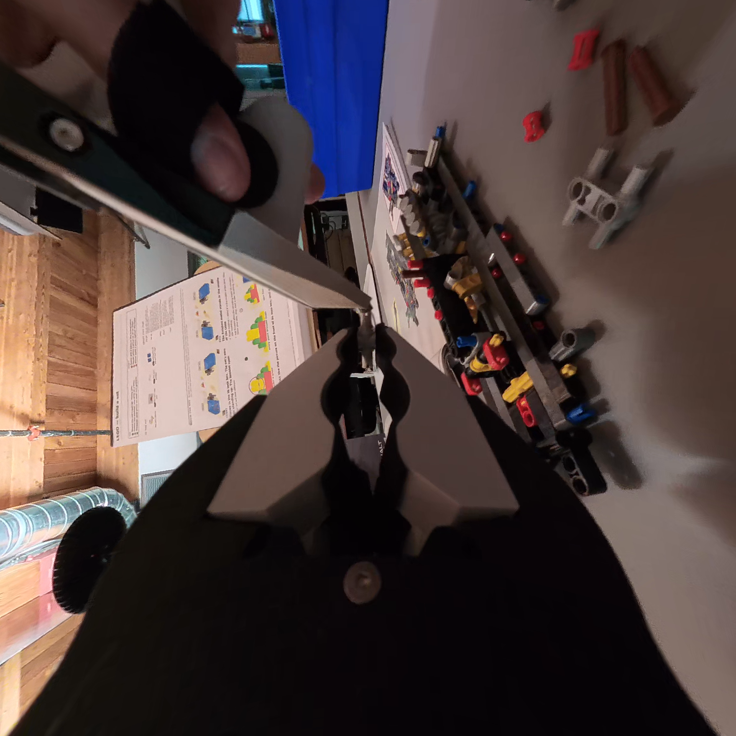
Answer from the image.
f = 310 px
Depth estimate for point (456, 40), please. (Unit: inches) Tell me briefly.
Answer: Seen from the camera, point (456, 40) lies at a depth of 7.0 inches.
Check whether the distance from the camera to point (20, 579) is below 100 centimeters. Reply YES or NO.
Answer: NO
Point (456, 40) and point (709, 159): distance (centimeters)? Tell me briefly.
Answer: A string stretched from point (456, 40) to point (709, 159) would measure 17.6 centimeters.
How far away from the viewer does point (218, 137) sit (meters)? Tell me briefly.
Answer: In camera coordinates, point (218, 137) has a depth of 0.089 meters.
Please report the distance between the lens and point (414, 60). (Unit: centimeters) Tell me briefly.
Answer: Point (414, 60) lies at roughly 24.1 centimeters from the camera.
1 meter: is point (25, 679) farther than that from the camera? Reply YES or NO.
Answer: YES
